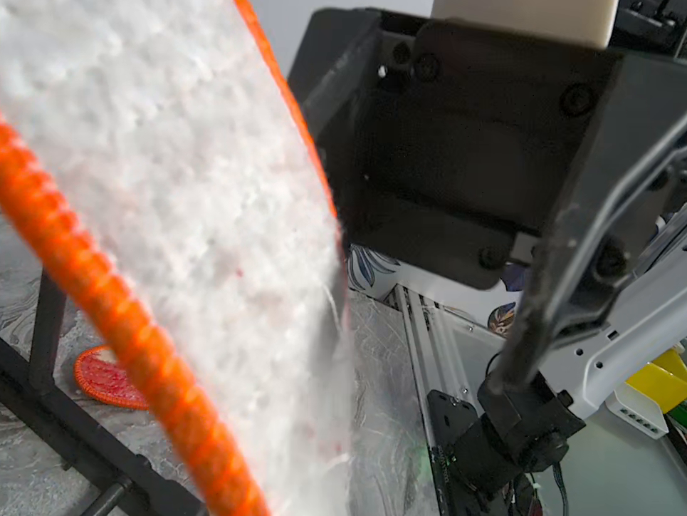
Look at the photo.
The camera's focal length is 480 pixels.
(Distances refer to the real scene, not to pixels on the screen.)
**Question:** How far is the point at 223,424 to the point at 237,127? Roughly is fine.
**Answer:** 0.04 m

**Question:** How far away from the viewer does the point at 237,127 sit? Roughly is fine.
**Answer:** 0.07 m

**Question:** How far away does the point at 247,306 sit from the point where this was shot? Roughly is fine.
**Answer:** 0.07 m

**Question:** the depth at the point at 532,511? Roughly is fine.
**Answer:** 0.51 m

